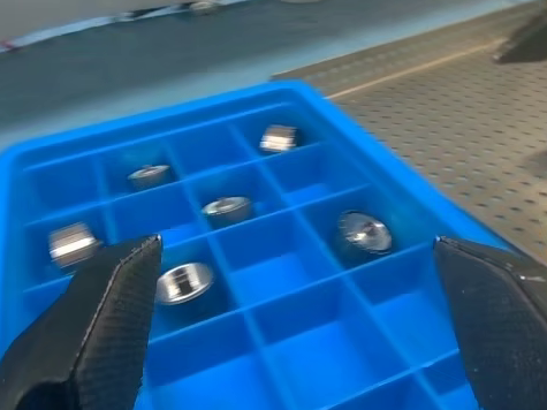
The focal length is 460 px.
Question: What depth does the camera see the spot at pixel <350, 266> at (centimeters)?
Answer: 25.8

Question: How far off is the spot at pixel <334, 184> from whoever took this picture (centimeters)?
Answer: 31.9

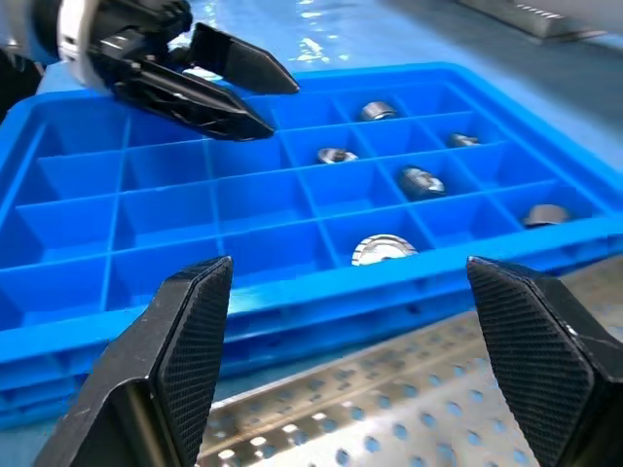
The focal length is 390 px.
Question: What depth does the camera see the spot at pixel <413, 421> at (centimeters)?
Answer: 17.1

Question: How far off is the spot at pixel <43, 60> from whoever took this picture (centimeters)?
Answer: 20.3

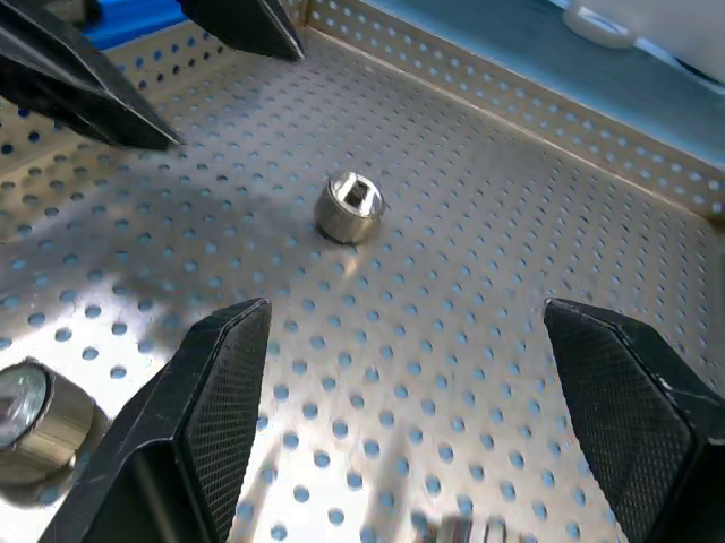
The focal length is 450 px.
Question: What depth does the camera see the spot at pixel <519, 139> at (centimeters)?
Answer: 36.8

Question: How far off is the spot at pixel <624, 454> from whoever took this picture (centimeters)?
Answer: 7.1

